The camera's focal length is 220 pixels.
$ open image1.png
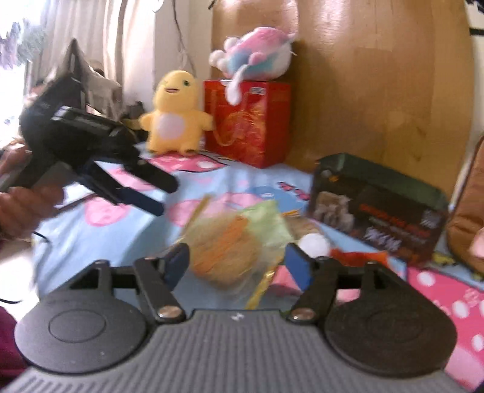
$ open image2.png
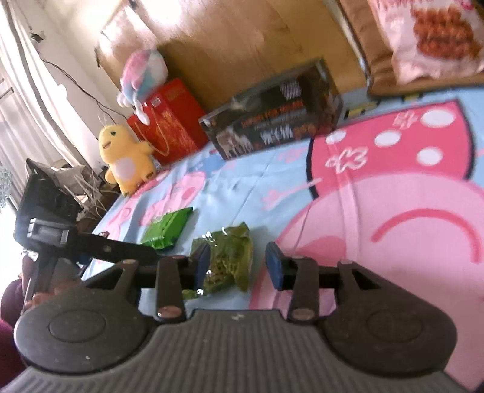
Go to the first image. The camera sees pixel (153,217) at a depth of 29.9 centimeters.
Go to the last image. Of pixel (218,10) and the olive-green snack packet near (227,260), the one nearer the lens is the olive-green snack packet near (227,260).
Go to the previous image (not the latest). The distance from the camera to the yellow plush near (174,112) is 49.3 centimeters.
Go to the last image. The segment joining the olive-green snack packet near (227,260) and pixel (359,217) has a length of 9.8 centimeters.
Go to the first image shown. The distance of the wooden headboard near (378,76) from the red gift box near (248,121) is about 29.9 centimeters.
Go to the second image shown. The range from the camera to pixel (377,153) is 17.2 centimeters.
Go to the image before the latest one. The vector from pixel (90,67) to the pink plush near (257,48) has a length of 65.2 centimeters.
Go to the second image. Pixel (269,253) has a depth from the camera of 11.5 centimeters.
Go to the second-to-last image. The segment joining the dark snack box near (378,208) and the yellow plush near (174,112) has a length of 45.9 centimeters.
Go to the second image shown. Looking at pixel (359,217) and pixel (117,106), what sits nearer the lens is pixel (359,217).
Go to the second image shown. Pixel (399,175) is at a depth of 14.0 centimeters.
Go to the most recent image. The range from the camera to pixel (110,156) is 56.9 centimeters.
